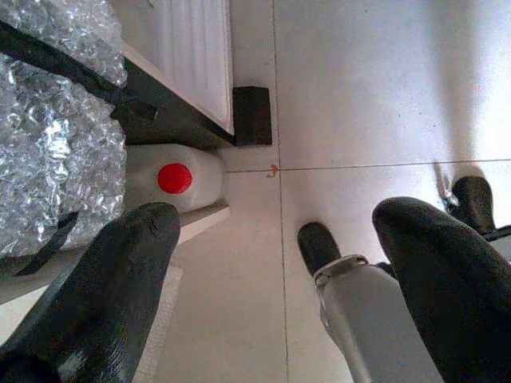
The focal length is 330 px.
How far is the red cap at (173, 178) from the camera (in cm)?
46.2
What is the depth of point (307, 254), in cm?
62.5
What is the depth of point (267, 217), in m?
0.664
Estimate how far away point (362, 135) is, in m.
0.643
